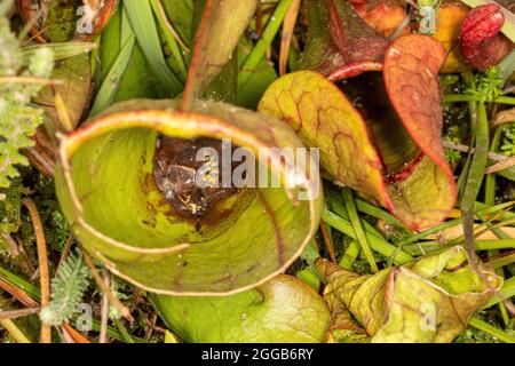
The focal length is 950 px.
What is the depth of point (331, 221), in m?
0.166
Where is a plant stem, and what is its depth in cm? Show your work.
Pixel: (41, 263)
Edge pixels: (31, 199), (49, 342)
Size in pixels = sqrt((49 - 31)**2 + (342 - 199)**2) = 144 px
True size ~ 2.4 cm
Depth = focal length * true size / size in pixels = 950 * 2.4 / 144 = 15.8 cm
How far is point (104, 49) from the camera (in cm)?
16.6
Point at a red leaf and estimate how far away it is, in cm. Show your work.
Pixel: (484, 37)
Edge pixels: (482, 69), (485, 5)
Size in pixels = sqrt((485 - 482)**2 + (69 - 5)**2) = 64 px
True size ~ 1.1 cm
Depth = focal length * true size / size in pixels = 950 * 1.1 / 64 = 16.3 cm
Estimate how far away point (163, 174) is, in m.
0.154
